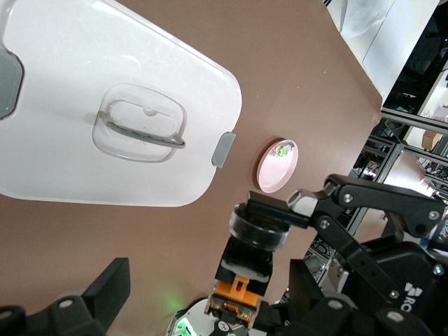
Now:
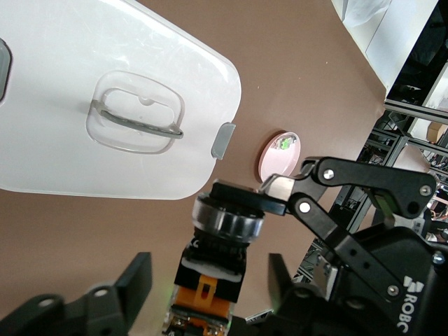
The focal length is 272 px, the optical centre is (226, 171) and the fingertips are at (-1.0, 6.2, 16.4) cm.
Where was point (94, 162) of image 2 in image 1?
[98, 170]
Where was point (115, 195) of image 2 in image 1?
[117, 202]
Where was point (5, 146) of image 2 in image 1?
[13, 155]
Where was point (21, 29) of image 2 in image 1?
[34, 44]
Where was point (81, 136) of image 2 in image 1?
[87, 145]
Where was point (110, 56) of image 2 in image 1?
[117, 69]
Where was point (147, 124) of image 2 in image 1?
[150, 134]
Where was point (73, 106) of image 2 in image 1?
[80, 117]
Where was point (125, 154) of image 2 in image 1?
[128, 163]
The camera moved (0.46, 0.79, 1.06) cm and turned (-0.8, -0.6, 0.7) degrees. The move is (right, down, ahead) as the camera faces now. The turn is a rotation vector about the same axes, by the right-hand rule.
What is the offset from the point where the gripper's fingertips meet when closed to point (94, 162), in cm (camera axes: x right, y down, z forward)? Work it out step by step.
Match in image 1: (98, 170)
Lens distortion: small
With the camera's turn undone = (98, 170) rotated by (0.8, 0.6, -0.7) degrees = (101, 168)
Parallax in x = 101 − 94 = 7 px, too small to triangulate
Depth by eye ≈ 33.3 cm
Right of the camera = (x − centre x) × depth ÷ focal length = (94 − 226) × 33.3 ÷ 272 = -16.2 cm
Down from the camera = (y − centre y) × depth ÷ focal length = (162 − 171) × 33.3 ÷ 272 = -1.1 cm
Offset = (right, down, depth) − fingertips = (-16.2, -1.1, 33.3) − (-1.0, 6.2, 16.4) = (-15.2, -7.3, 16.9) cm
Would closing now pinch that exact spot? no
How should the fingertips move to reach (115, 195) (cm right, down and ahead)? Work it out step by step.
Match in image 1: (117, 202)
Lens distortion: small
With the camera's turn undone = (117, 202) rotated by (0.8, 0.6, -0.7) degrees = (121, 199)
Parallax in x = 121 − 115 = 6 px, too small to triangulate
Depth by eye ≈ 37.7 cm
Right of the camera = (x − centre x) × depth ÷ focal length = (115 − 226) × 37.7 ÷ 272 = -15.4 cm
Down from the camera = (y − centre y) × depth ÷ focal length = (195 − 171) × 37.7 ÷ 272 = 3.3 cm
Offset = (right, down, depth) − fingertips = (-15.4, 3.3, 37.7) − (-1.0, 6.2, 16.4) = (-14.4, -2.9, 21.3) cm
Would closing now pinch that exact spot? no
